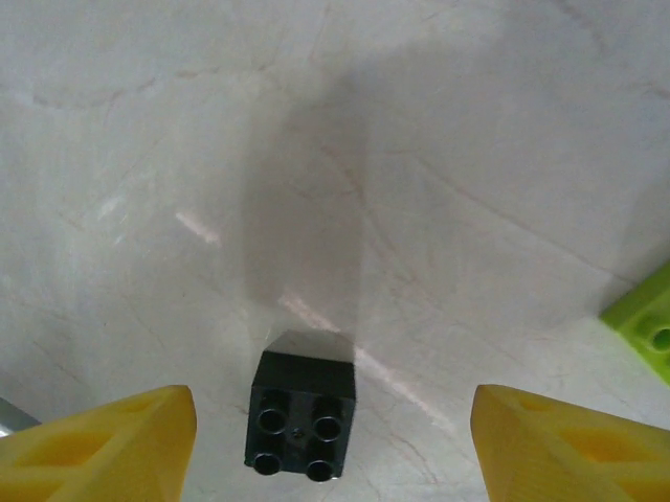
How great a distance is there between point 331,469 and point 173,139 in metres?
0.110

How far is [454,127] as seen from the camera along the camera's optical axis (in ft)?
0.380

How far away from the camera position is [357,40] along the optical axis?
4.32 inches

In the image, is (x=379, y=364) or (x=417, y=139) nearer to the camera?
(x=417, y=139)

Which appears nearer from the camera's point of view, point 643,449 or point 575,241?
point 643,449

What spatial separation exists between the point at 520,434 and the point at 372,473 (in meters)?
0.099

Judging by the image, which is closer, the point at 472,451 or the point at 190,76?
the point at 190,76

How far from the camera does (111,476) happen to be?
60 millimetres

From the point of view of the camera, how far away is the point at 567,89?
0.112 metres

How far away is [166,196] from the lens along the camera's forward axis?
124mm

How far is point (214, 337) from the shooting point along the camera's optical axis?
0.138 meters

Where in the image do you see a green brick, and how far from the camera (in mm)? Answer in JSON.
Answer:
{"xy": [644, 319], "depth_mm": 122}

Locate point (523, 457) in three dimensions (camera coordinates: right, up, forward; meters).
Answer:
(0.033, -0.035, 0.070)

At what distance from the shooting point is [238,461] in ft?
0.503

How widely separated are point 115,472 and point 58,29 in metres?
0.114

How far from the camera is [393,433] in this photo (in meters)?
0.148

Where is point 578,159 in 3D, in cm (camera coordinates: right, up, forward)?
(7.2, 2.7, 11.8)

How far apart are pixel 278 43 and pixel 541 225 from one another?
93 millimetres
